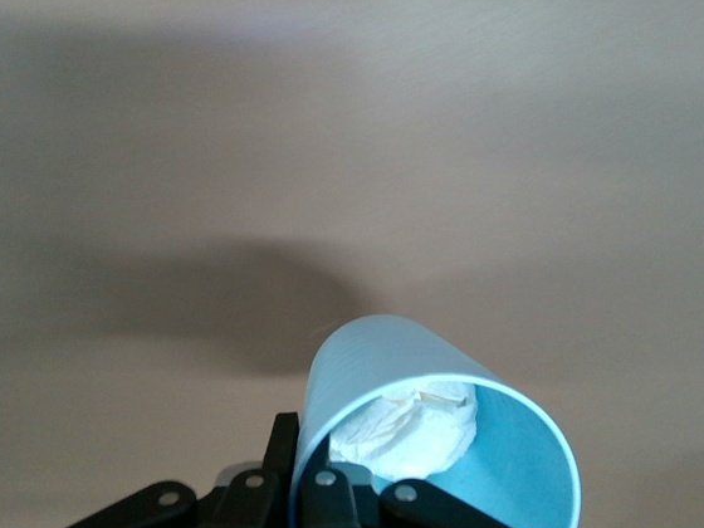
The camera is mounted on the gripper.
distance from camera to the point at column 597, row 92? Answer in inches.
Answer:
8.5 inches
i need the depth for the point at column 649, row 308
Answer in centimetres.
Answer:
26.7 centimetres
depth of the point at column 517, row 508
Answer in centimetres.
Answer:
15.6 centimetres
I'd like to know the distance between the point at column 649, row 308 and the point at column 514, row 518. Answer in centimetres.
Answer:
16.7 centimetres
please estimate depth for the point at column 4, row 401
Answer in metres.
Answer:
0.250 metres
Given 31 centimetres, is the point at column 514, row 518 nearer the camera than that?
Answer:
Yep
